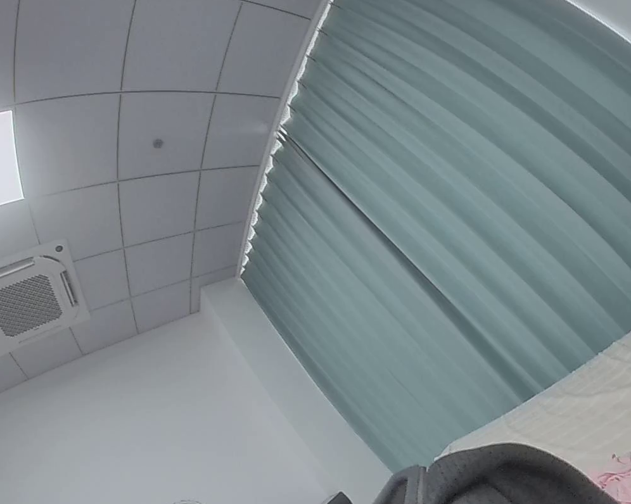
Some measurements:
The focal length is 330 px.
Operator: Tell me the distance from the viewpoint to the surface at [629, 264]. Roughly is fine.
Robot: 0.98 m
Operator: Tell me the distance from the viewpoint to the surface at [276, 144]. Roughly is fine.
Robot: 2.75 m
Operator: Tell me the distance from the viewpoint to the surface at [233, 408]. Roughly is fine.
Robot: 3.02 m
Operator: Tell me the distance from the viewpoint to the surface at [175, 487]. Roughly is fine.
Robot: 2.41 m
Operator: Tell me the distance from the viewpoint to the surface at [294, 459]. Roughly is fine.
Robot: 2.75 m
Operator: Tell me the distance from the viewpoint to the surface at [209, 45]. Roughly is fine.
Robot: 1.92 m
